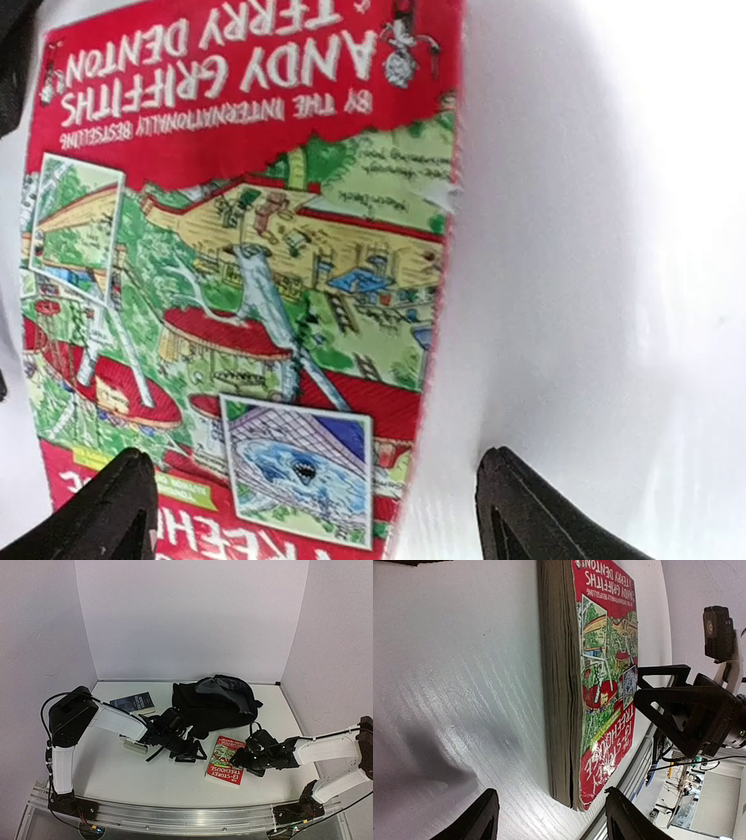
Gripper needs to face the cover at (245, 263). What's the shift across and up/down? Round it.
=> 2 cm left and 4 cm up
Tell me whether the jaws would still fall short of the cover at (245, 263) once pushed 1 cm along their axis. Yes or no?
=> yes
